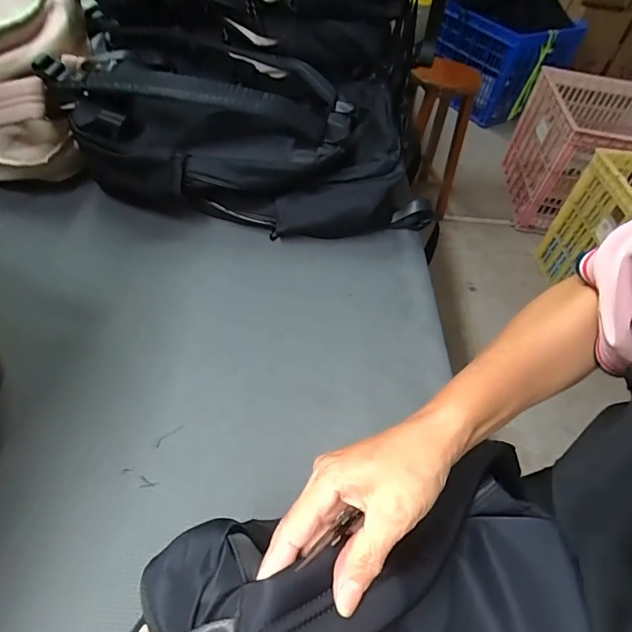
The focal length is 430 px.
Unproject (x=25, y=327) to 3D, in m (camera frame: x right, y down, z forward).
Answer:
(-0.339, 0.013, 0.501)

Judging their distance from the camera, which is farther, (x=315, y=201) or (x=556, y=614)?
(x=315, y=201)

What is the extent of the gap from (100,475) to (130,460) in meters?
0.027

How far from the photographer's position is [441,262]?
1.840 m

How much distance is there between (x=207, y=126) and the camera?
1.895 ft

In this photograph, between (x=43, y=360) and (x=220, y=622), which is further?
(x=43, y=360)

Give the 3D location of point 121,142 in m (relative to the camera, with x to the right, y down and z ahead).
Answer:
(-0.261, -0.233, 0.577)

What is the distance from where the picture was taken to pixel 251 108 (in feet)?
1.857

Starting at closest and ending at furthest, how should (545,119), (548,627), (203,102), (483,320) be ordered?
(548,627), (203,102), (483,320), (545,119)

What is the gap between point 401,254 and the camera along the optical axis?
2.100 ft

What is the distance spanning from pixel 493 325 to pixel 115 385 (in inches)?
58.36

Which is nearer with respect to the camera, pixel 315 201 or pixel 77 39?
pixel 315 201

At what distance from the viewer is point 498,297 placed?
173.8 cm

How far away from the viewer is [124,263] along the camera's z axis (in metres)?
0.582

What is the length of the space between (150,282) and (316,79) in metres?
0.417

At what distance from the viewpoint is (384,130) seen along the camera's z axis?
0.687 metres

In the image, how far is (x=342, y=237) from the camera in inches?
25.25

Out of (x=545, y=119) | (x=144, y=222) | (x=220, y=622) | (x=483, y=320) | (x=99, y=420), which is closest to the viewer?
(x=220, y=622)

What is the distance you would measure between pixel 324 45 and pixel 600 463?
2.616 ft

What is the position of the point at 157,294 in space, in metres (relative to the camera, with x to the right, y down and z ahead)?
(-0.203, -0.028, 0.550)

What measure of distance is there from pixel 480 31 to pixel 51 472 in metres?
2.821

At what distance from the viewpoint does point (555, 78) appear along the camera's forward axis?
6.048 ft

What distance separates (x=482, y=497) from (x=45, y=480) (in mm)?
372
